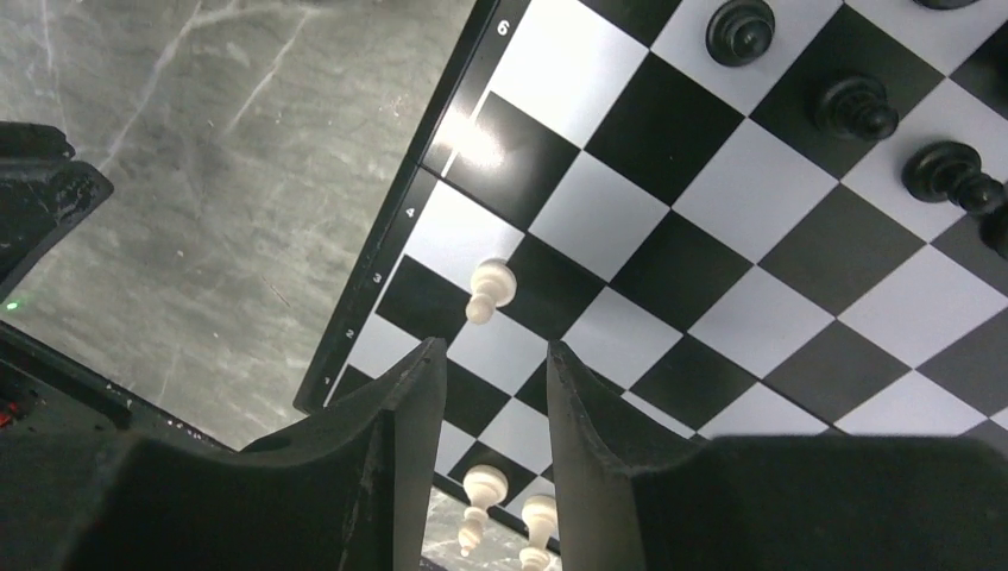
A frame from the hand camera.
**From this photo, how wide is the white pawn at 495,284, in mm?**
roughly 20 millimetres

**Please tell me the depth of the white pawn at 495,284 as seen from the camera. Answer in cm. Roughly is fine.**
Somewhere near 18 centimetres.

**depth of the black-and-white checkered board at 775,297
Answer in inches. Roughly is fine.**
Approximately 6 inches.

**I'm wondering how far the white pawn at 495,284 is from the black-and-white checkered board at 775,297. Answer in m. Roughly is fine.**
That's roughly 0.09 metres.

